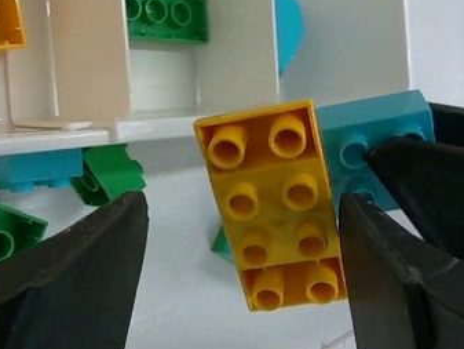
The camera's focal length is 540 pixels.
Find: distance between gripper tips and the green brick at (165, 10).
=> The Euclidean distance from the gripper fingertips to the green brick at (165, 10) is 163 mm.
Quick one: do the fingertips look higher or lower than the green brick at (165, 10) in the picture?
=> The fingertips are lower in the picture.
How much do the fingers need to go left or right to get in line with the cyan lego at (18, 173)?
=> With respect to the gripper tips, the lateral displacement of the cyan lego at (18, 173) is 95 mm to the left.
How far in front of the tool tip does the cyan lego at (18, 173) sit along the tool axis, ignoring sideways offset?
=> In the pointing direction, the distance still to close between the jaws and the cyan lego at (18, 173) is 45 mm.
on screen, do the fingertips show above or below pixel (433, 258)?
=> The fingertips appear above pixel (433, 258) in the photo.
